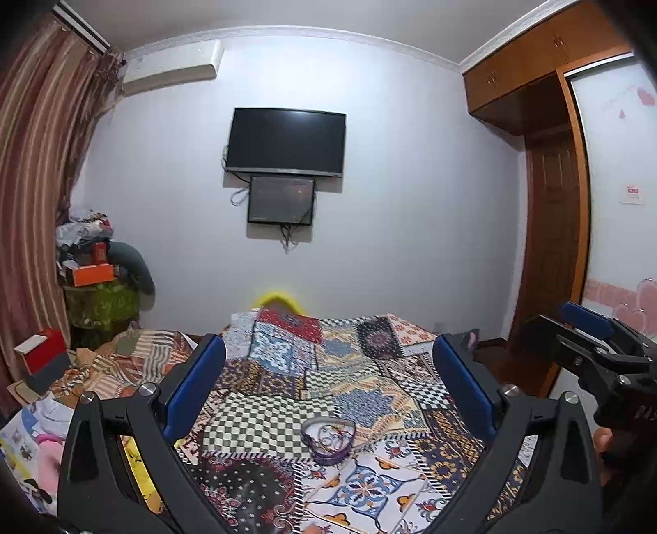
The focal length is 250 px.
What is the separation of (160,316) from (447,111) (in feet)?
8.78

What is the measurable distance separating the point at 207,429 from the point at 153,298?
150.3 centimetres

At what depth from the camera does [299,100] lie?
4.666 feet

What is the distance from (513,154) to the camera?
1.72m

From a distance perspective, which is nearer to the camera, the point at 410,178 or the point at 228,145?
the point at 228,145

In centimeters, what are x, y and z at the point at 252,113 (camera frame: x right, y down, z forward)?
(-48.6, -94.7, 133.3)

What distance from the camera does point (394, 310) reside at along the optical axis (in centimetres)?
174.6

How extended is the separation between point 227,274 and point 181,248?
0.37m

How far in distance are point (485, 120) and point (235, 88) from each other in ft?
6.64

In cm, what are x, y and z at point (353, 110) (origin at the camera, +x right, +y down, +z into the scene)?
(16.1, -104.5, 148.5)

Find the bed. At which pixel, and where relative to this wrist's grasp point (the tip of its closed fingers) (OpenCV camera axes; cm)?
[370,394], offset (9.3, 26.2, 38.8)

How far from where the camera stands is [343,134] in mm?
1439

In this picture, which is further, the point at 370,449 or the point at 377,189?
the point at 377,189

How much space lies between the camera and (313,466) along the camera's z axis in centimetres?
32.7

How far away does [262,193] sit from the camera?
142.5 centimetres

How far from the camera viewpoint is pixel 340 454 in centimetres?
33.4

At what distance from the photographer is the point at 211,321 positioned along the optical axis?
1.56 metres

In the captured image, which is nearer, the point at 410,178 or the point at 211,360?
the point at 211,360
